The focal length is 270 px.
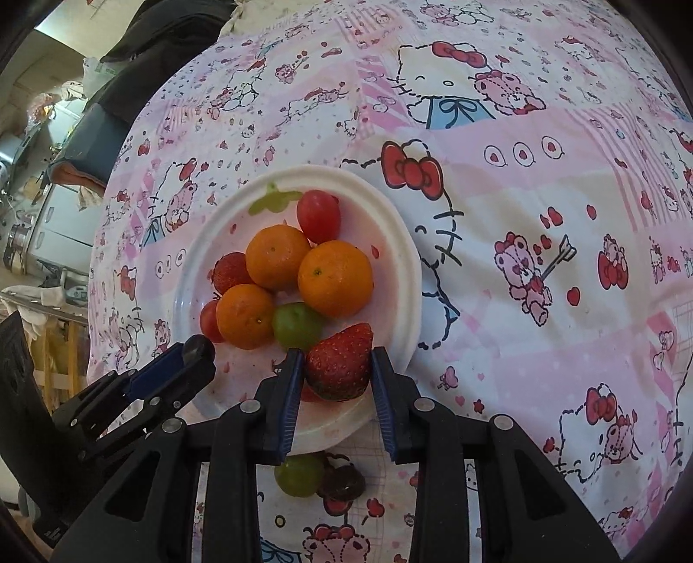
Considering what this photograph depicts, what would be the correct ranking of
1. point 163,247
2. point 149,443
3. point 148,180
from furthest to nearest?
point 148,180
point 163,247
point 149,443

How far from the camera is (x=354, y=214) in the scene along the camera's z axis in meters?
0.17

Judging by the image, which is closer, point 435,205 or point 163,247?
point 435,205

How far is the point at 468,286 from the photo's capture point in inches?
5.17

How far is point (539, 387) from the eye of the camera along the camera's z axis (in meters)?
0.10

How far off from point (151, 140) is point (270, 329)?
0.40 m

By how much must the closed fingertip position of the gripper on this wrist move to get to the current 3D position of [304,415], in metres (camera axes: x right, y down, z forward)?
(-0.021, 0.043, 0.022)

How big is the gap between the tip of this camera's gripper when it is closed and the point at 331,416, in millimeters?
38

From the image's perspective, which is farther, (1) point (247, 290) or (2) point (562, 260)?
(1) point (247, 290)

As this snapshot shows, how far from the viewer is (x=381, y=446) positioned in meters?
0.13

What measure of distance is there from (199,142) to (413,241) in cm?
30.6

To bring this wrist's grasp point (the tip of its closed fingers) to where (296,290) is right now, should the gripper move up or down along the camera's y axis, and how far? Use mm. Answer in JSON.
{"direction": "up", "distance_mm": 35}

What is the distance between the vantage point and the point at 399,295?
138 millimetres

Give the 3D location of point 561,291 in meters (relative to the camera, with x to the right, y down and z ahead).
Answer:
(0.120, 0.002, 0.104)

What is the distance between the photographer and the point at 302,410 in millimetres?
156

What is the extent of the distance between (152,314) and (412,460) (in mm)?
289

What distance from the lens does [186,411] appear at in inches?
7.49

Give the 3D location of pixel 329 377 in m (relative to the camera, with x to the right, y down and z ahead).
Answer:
(-0.003, 0.039, 0.112)

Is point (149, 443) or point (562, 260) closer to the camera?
point (149, 443)

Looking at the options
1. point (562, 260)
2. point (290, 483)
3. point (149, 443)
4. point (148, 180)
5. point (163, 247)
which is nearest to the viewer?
point (149, 443)

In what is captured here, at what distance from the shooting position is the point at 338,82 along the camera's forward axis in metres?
0.21

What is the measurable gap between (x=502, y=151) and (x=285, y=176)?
0.15 m

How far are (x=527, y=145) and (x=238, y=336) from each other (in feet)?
0.73

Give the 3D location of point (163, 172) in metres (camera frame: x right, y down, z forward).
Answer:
(-0.242, -0.162, 0.291)

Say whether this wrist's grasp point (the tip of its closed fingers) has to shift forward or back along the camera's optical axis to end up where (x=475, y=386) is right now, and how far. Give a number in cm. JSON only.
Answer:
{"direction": "back", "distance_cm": 2.0}

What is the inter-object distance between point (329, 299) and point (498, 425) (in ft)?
0.33

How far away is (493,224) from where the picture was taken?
125mm
